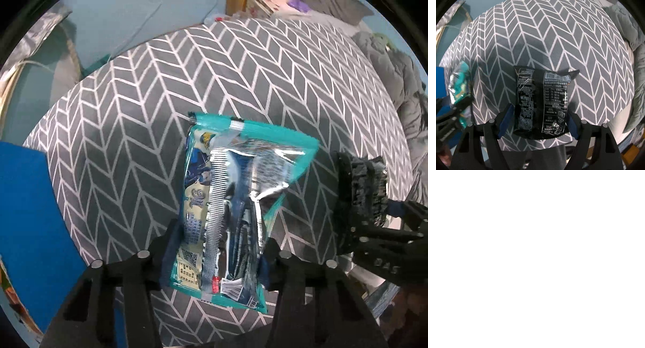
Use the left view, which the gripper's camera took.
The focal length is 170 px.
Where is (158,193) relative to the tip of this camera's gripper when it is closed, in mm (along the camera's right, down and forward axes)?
(-36, -26, -23)

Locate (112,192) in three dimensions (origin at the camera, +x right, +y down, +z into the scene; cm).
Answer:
(-7.5, 0.9, 10.7)

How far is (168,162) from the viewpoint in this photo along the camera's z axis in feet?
0.357

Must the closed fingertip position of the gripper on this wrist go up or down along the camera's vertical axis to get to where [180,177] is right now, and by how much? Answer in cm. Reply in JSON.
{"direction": "up", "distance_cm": 3.6}

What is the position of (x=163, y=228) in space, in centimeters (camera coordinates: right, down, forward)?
(-3.4, 3.4, 10.6)

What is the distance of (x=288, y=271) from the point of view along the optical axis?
0.062 meters

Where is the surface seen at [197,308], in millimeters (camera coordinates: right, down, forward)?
(-12, 104, 103)

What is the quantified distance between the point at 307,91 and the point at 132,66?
163 millimetres

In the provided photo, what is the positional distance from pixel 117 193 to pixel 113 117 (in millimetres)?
63

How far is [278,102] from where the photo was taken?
113 mm

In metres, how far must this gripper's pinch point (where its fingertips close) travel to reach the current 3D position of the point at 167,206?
0.042

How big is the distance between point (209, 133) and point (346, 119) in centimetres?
14.1

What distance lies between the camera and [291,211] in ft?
0.356

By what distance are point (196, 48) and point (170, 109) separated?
7.2 centimetres

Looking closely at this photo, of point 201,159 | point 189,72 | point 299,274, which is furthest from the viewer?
point 189,72

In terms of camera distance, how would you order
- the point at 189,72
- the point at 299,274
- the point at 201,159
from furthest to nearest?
the point at 189,72 → the point at 201,159 → the point at 299,274

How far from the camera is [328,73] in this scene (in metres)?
0.117

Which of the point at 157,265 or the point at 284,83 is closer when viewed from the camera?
the point at 157,265

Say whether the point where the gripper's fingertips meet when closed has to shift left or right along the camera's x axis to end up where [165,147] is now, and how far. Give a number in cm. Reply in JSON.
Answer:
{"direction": "left", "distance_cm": 3.2}

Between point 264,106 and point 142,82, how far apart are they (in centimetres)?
10.3

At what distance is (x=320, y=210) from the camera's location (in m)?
0.109

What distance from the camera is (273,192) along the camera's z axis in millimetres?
81

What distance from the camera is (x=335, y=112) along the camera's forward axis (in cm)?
11.4

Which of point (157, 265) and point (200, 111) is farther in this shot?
point (200, 111)

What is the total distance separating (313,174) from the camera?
110 millimetres

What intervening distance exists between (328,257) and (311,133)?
0.361 feet
